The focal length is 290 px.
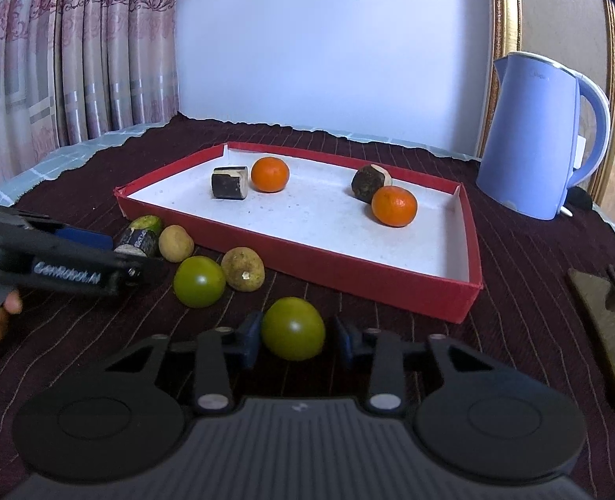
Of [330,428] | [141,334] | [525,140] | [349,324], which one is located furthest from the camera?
[525,140]

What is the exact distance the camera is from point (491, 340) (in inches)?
6.18

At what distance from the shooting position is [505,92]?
310mm

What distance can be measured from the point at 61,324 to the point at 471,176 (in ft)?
1.863

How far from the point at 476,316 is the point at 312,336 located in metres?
0.126

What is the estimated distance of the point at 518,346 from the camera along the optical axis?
0.150 meters

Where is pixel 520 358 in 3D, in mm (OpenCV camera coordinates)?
(137, 69, 142)

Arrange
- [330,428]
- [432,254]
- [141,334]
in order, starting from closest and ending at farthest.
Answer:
[330,428]
[141,334]
[432,254]

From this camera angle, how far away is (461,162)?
487 millimetres

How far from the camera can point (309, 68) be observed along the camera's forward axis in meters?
0.821

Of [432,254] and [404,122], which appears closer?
[432,254]

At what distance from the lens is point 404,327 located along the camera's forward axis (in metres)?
0.170

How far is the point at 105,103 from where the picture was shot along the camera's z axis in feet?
2.577

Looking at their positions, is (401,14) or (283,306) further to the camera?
(401,14)

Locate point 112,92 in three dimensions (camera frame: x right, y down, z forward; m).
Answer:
(-0.736, -0.595, 0.814)

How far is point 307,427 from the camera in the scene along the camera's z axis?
5.0 cm

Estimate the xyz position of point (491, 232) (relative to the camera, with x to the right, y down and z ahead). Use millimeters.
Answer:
(201, -18, 276)

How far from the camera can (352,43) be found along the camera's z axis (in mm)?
722

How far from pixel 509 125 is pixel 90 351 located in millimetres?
512

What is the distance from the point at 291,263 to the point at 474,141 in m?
0.788

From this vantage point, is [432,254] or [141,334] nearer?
[141,334]

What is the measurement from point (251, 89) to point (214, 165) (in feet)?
2.448

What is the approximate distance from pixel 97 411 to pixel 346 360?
8.0 cm
